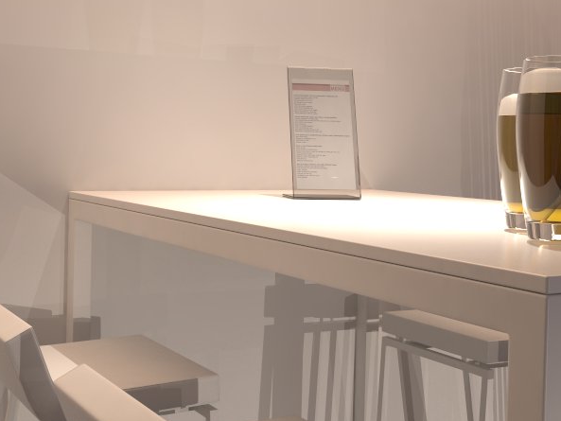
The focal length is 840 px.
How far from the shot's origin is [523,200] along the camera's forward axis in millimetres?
1241

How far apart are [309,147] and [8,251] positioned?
2.62 ft

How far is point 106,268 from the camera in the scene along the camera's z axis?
221 cm

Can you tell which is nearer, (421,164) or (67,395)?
(67,395)

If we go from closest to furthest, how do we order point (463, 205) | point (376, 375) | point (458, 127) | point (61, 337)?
point (463, 205)
point (61, 337)
point (376, 375)
point (458, 127)

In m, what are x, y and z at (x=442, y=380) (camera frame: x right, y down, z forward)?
(0.54, 0.57, 2.91)

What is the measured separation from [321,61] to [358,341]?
876mm

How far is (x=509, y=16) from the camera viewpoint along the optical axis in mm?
2962

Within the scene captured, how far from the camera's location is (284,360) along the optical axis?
2.55 metres

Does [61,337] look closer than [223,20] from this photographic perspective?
Yes

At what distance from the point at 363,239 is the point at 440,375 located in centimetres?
184

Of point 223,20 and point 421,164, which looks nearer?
point 223,20

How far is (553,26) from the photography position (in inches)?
121

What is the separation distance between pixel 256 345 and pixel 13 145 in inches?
36.6

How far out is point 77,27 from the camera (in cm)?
212

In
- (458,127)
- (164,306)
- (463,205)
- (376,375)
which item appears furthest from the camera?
(458,127)

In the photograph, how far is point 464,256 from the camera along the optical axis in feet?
3.38

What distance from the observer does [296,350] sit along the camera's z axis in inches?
101

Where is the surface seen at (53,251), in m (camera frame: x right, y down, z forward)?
(-0.58, 0.11, 2.13)

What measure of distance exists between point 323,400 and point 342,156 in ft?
2.93

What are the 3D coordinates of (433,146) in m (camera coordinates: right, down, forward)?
(0.50, -0.21, 2.81)

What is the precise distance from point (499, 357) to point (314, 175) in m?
0.65

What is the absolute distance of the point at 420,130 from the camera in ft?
9.11
